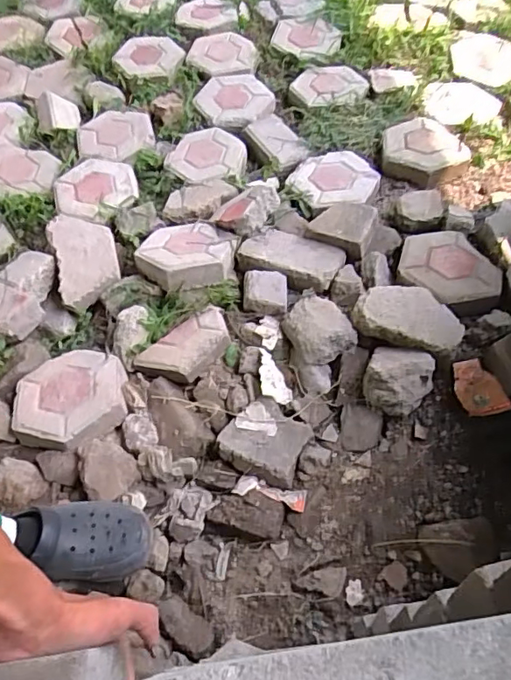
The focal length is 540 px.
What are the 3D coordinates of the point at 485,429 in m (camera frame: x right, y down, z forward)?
(0.387, 0.151, 0.908)

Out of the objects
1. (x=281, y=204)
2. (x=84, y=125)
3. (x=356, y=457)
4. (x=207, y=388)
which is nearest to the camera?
(x=356, y=457)

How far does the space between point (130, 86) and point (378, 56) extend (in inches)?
28.10

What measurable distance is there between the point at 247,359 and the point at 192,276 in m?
0.203

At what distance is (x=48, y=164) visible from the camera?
4.423 ft

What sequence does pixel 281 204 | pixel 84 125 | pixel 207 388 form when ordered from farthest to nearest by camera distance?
pixel 84 125
pixel 281 204
pixel 207 388

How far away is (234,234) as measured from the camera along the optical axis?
3.781ft

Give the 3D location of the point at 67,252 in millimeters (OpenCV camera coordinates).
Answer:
(-392, -184, 1126)

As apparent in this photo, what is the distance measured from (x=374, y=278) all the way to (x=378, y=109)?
59.0cm

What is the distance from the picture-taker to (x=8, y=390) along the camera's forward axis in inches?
39.80

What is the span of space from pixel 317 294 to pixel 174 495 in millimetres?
469

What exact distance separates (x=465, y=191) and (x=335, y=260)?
0.396m

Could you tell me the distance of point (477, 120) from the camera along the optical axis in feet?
4.402

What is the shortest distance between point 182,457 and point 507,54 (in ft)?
4.643

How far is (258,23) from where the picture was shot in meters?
1.670

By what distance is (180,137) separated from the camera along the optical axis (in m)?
1.370

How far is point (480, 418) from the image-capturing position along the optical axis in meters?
0.917

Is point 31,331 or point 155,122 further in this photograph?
point 155,122

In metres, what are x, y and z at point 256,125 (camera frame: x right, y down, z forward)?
(0.003, -0.557, 1.397)

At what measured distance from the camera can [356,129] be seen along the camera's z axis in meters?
1.356

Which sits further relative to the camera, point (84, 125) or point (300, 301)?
point (84, 125)

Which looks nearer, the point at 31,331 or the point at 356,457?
the point at 356,457

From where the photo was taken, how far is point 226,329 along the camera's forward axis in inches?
40.99
